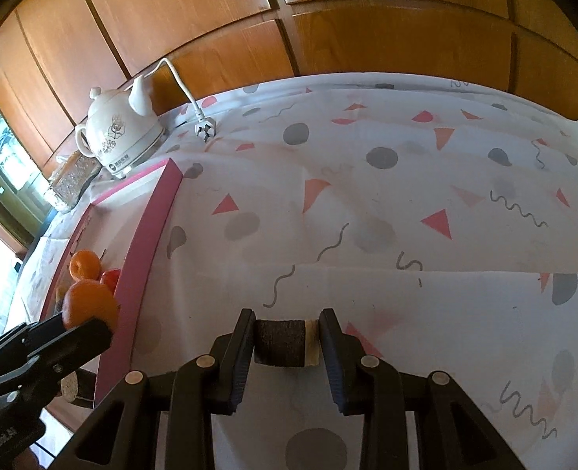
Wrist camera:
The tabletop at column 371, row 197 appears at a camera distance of 0.184 m.
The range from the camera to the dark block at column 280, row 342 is 0.104 m.
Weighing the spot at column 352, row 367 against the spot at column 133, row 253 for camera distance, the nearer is the spot at column 352, row 367.
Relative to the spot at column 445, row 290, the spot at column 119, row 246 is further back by 0.105 m.
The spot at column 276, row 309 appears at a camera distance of 0.143 m.
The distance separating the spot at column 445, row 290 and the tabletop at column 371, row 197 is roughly 0.093 m.
